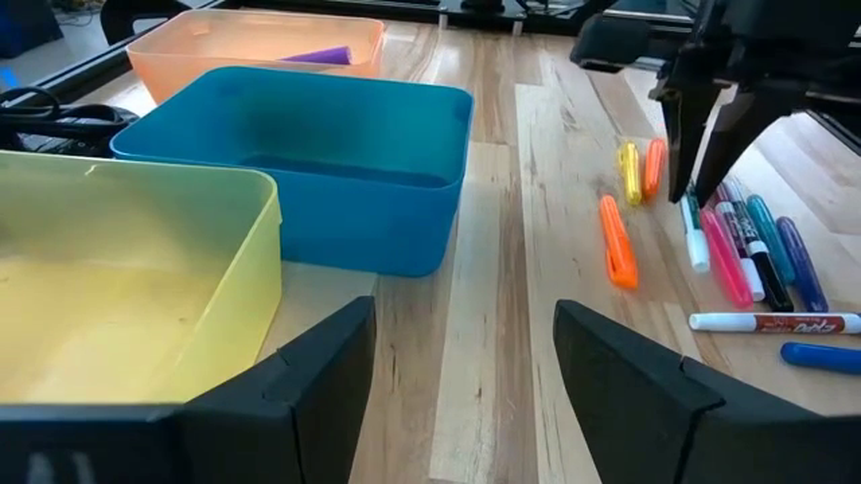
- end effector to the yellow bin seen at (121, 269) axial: 0.135 m.
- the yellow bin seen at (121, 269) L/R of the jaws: Left.
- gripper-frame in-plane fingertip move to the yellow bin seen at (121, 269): 0.193 m to the left, 0.044 m down.
